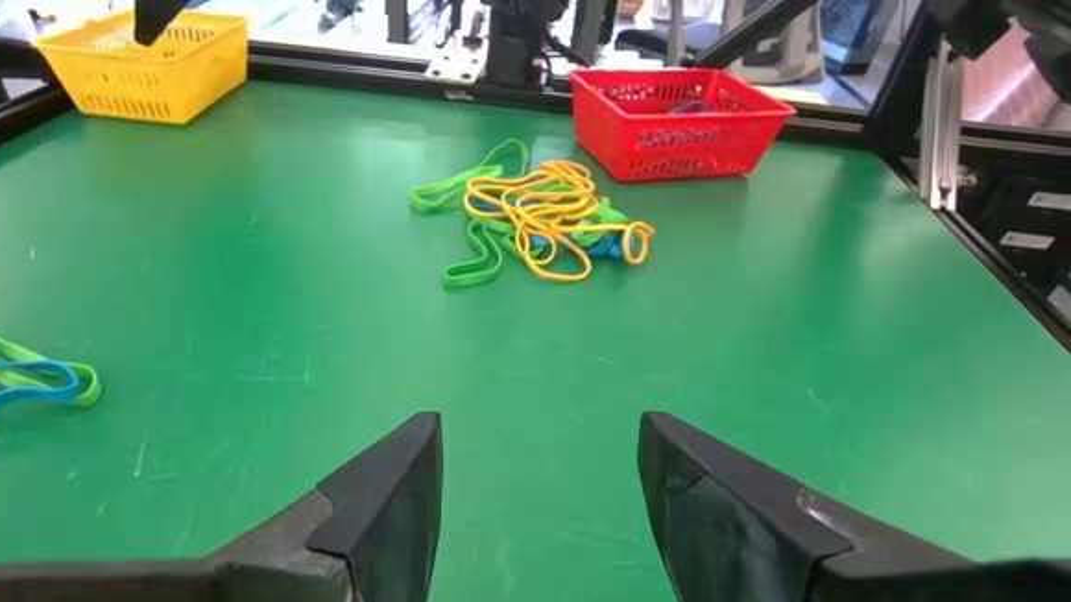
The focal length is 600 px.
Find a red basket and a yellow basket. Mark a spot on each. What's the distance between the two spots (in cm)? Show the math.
Red basket: at (654, 144), depth ~ 44.3 cm
Yellow basket: at (154, 84), depth ~ 45.8 cm
Gap in the image plane ~ 38.5 cm
Depth gap = 45.8 - 44.3 = 1.5 cm
Total distance = sqrt(gap in the image plane**2 + depth gap**2) = sqrt(38.5**2 + 1.5**2) = 38.5 cm
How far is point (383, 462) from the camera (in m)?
0.083
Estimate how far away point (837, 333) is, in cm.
33.6
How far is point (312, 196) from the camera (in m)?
0.413
